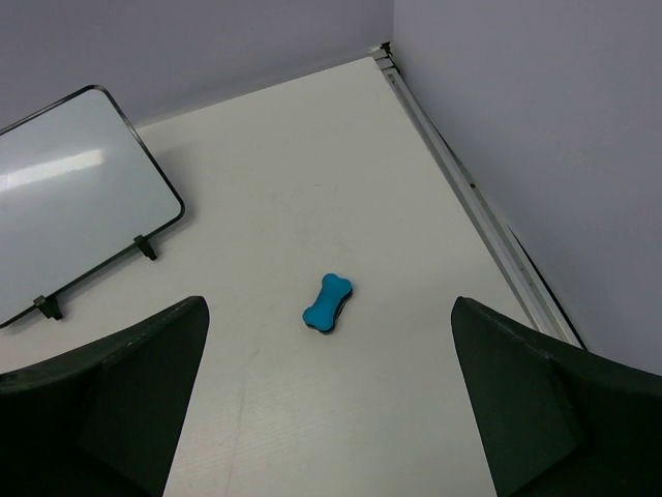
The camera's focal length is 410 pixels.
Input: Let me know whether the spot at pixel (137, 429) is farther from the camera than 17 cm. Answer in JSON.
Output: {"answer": false}
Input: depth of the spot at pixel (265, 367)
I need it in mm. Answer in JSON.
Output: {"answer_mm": 487}
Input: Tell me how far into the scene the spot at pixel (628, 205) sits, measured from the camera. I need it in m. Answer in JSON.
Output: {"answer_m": 0.352}
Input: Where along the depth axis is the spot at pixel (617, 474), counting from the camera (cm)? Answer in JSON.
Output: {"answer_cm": 6.6}
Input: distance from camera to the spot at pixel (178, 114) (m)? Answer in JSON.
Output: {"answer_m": 0.724}
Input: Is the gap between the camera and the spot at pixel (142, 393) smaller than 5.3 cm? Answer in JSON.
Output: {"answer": false}
